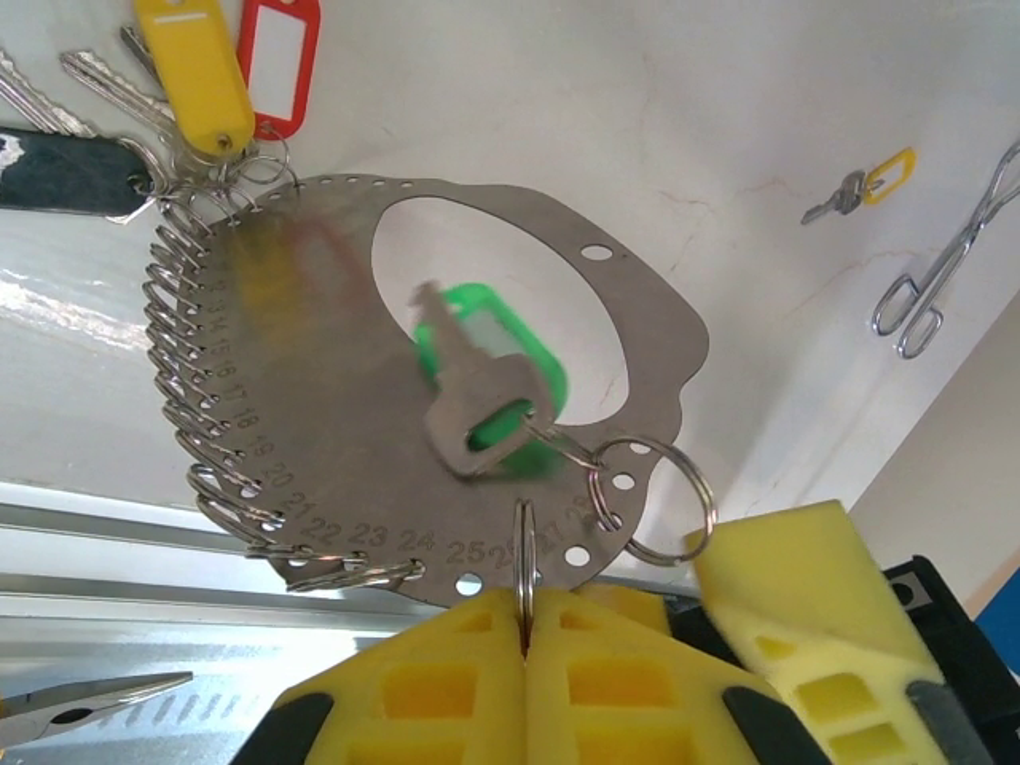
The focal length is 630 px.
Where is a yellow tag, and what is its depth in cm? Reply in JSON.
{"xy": [185, 32], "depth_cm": 16.6}
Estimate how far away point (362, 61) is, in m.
0.204
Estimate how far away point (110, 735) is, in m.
0.285
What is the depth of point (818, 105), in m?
0.327
